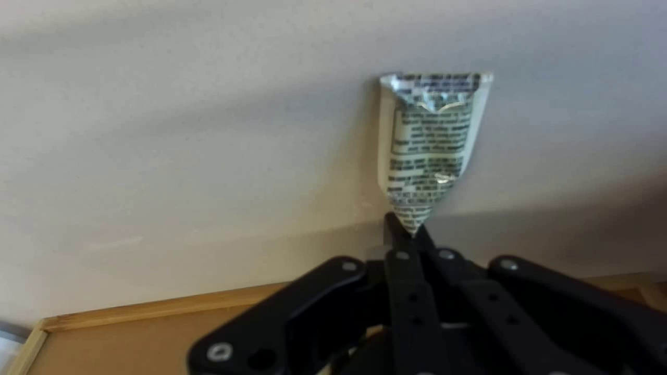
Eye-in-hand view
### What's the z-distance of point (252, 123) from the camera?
About 0.131 m.

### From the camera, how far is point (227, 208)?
Looks like 0.161 m.

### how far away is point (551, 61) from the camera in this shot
It's about 0.117 m away.

